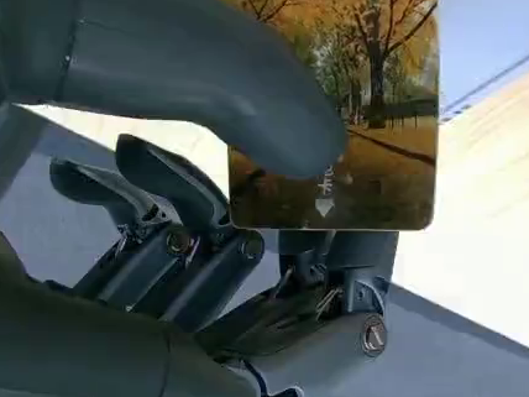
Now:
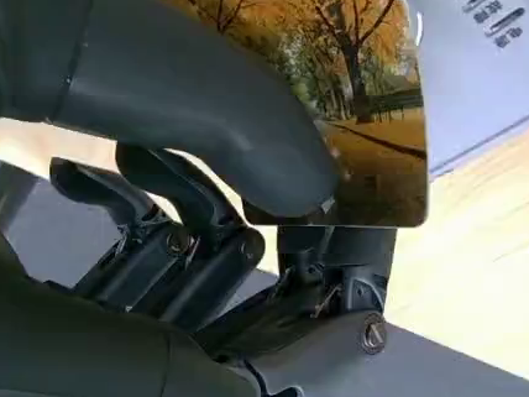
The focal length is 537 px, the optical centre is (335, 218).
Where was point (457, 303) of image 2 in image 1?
[455, 263]
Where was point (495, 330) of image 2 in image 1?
[489, 292]
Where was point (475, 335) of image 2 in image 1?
[470, 298]
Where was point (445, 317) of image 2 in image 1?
[442, 278]
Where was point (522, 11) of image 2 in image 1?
out of view
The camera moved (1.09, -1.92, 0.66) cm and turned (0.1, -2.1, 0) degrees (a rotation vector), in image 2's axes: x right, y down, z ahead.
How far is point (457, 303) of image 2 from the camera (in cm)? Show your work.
In image 1: (455, 263)
Lens distortion: small
Corrected for the turn = (455, 263) rotated by (-0.1, 2.1, 0) degrees = (476, 264)
Disparity in y = 264 - 303 = -39 px
Pixels from centre = 264 - 218 = 46 px
Depth = (focal length × move down - pixels from centre × move ahead) / disparity = (537 × (-1.92) - 46 × 0.66) / (-39) = (-1031.04 - 30.36) / (-39) = -1061.4 / (-39) = 27.2 cm
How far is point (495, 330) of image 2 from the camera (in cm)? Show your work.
In image 1: (489, 292)
Lens distortion: small
Corrected for the turn = (489, 292) rotated by (-0.1, 2.1, 0) degrees = (511, 294)
Disparity in y = 294 - 330 = -36 px
Pixels from centre = 294 - 218 = 76 px
Depth = (focal length × move down - pixels from centre × move ahead) / disparity = (537 × (-1.92) - 76 × 0.66) / (-36) = (-1031.04 - 50.16) / (-36) = -1081.2 / (-36) = 30.0 cm
